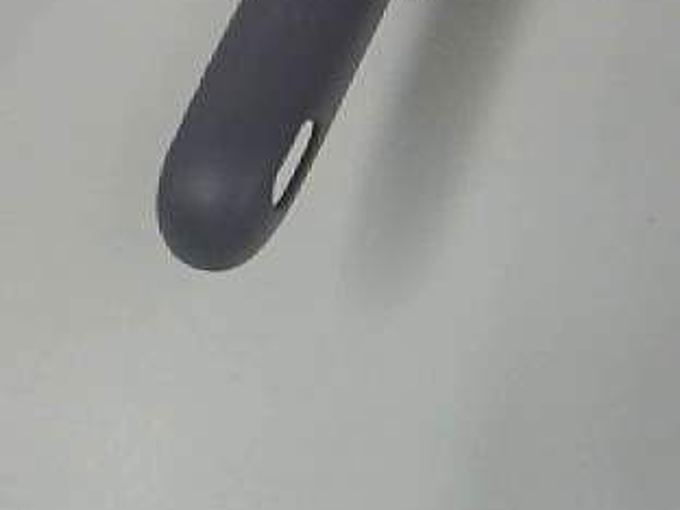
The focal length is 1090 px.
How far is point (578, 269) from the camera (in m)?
0.357
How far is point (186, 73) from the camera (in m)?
0.366
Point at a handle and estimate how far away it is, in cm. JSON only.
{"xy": [301, 27], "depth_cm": 23.7}
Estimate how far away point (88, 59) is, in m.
0.367
